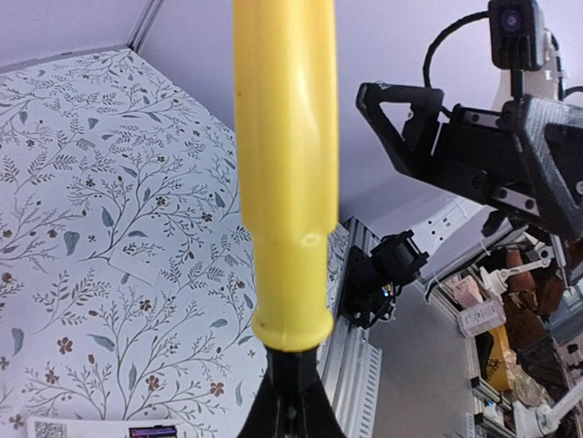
Q1. Can you tell me whether the point at x=169, y=397 or the yellow handle near x=284, y=164 is closer to the camera?
A1. The yellow handle near x=284, y=164.

Q2. Say whether the point at x=311, y=49 sits closer to the lens than the point at x=503, y=361 does. Reply YES or NO.
A2. YES.

Q3. checking depth order, the point at x=206, y=17 or the point at x=160, y=151 nearer the camera?
A3. The point at x=160, y=151.

